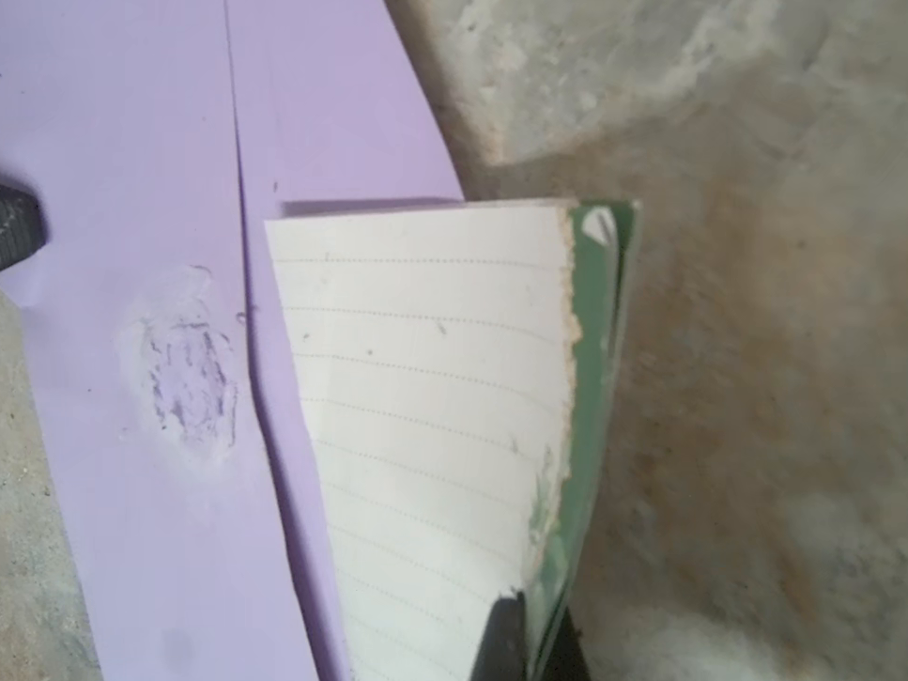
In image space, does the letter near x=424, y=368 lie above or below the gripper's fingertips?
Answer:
Above.
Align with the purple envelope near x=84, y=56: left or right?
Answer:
Left.
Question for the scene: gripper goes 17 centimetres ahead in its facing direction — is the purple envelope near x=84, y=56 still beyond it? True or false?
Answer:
False.
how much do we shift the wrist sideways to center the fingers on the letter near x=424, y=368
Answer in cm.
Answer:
1.4 centimetres to the left.
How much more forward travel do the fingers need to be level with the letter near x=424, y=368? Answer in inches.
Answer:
Approximately 1.1 inches.
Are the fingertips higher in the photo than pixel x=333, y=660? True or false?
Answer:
True.
